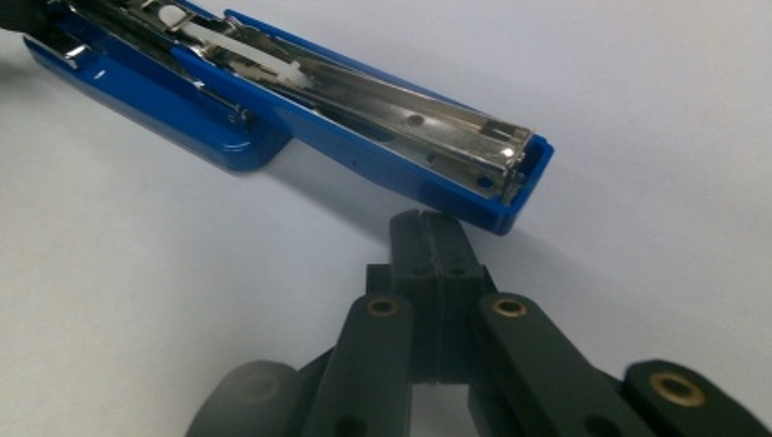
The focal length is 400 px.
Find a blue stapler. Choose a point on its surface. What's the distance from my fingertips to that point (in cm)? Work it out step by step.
Where the fingertips would meet: pixel (416, 241), depth ≈ 11.2 cm
Blue stapler: pixel (301, 110), depth ≈ 10.6 cm
Forward = object depth - fingertip depth = 10.6 - 11.2 = -0.6 cm
Right of the fingertips ≈ -3.1 cm
Down from the fingertips ≈ -3.6 cm
Total distance = sqrt(forward^2 + right^2 + down^2) = sqrt((-0.6)^2 + (-3.1)^2 + (-3.6)^2) = 4.8 cm
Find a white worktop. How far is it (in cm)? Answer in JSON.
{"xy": [639, 110], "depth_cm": 14.3}
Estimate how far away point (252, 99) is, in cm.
11.5
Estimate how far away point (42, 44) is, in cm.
15.3
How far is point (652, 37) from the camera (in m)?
0.162
